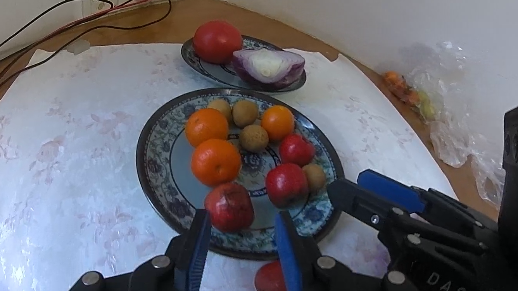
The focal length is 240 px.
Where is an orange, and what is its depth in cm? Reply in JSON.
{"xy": [215, 159], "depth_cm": 15.9}
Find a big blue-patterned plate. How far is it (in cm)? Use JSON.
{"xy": [170, 186], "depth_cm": 16.6}
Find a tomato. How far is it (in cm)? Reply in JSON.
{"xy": [215, 39], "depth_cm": 27.4}
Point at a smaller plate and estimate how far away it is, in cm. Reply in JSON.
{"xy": [252, 44], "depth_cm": 36.6}
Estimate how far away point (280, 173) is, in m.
0.166
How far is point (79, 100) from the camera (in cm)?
21.1
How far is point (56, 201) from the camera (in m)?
0.138
